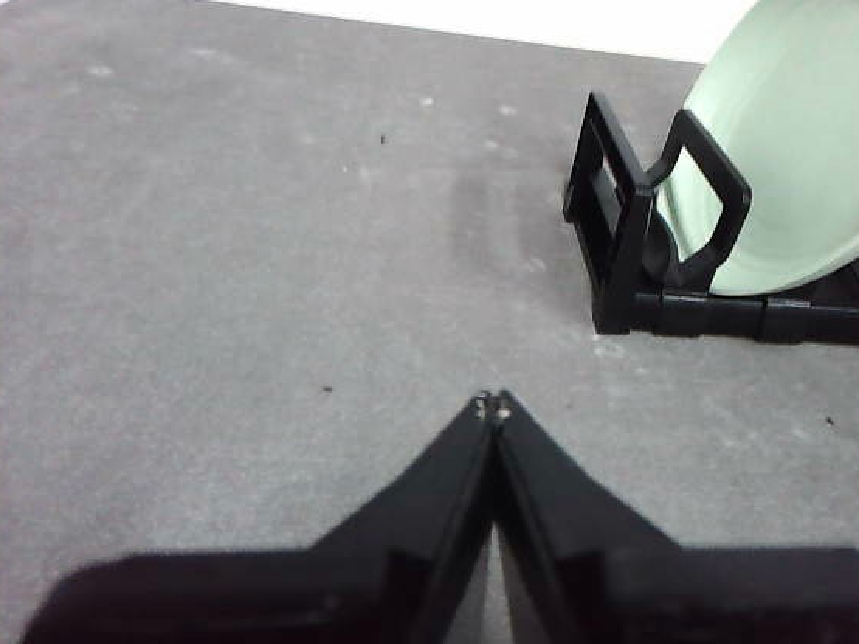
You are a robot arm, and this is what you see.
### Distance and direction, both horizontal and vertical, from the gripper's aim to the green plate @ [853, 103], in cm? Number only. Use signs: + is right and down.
+17.2, -2.9

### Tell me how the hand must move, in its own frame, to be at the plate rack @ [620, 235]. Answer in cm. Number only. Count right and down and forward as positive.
+5.7, +2.3, +18.5

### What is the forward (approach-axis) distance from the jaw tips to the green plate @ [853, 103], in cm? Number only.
22.9

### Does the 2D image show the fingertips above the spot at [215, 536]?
yes

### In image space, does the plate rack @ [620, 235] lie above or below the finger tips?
above

